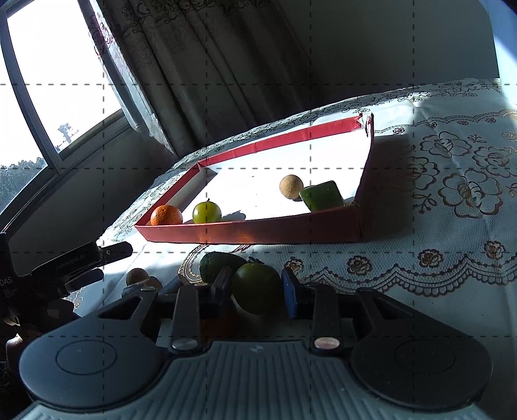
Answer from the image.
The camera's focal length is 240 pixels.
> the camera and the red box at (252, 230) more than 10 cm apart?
yes
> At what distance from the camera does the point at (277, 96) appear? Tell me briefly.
Roughly 104 cm.
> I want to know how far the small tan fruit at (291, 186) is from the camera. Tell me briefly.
25 cm or so.
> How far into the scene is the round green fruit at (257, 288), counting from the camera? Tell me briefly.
Roughly 13 cm.
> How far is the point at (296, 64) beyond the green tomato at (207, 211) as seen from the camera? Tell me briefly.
81 cm behind.
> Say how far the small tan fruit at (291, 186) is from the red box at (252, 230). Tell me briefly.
It comes to 7 cm.
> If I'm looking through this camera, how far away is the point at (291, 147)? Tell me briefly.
It's 35 cm away.
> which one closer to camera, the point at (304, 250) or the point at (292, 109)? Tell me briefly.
The point at (304, 250) is closest.
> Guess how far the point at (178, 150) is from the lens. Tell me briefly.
Roughly 80 cm.
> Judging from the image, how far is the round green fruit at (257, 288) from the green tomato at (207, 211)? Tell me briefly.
I get 16 cm.
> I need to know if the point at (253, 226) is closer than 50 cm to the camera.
yes
